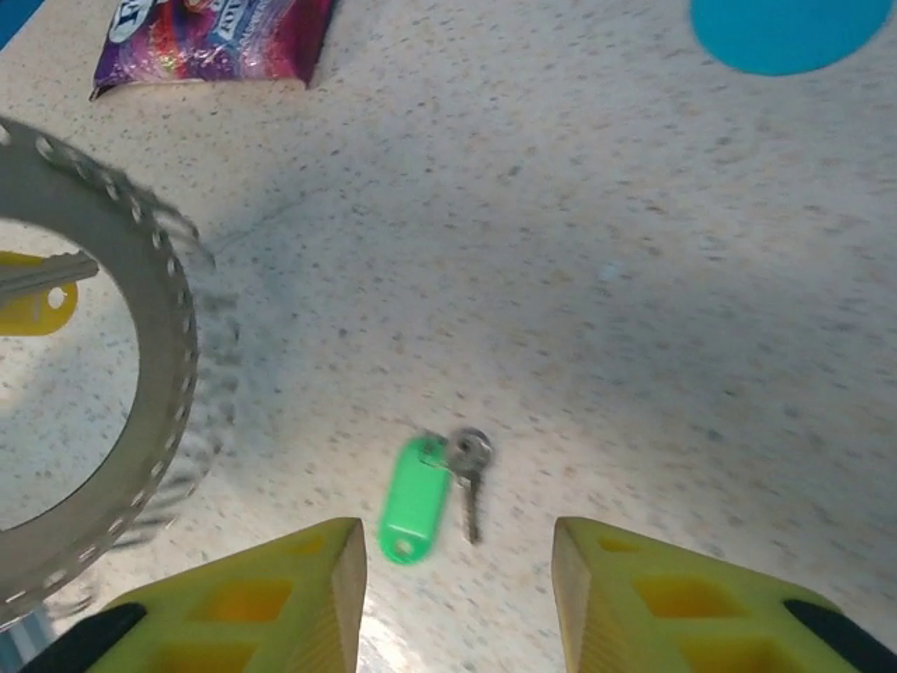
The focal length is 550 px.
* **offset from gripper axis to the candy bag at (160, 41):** 16.6cm left; 8.9cm up.
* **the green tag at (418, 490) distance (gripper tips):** 12.4cm.
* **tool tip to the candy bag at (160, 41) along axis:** 28.0cm.
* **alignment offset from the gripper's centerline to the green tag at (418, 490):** 1.4cm left; 7.4cm down.
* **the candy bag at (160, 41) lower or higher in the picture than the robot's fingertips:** Higher.
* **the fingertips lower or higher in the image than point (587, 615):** Higher.
